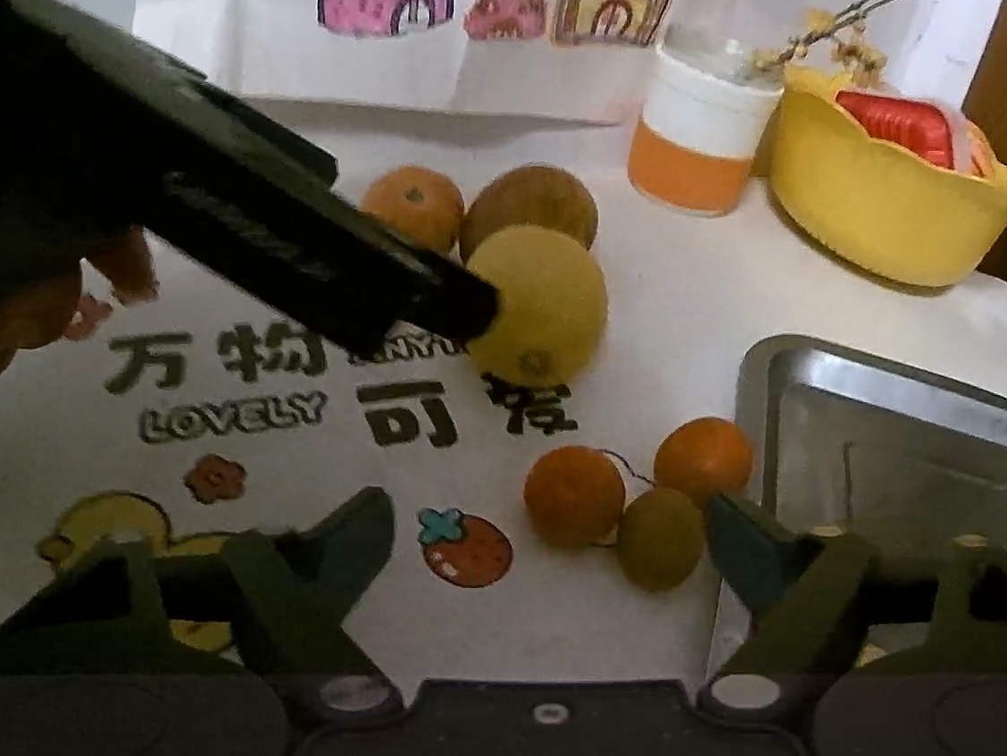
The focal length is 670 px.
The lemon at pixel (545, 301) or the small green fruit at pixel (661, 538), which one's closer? the small green fruit
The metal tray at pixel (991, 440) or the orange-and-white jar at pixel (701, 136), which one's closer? the metal tray
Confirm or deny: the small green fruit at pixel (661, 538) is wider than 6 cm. No.
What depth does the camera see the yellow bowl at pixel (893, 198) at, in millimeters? Depth: 352 mm.
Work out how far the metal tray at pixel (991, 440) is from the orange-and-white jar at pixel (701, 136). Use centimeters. 23.9 cm or so.
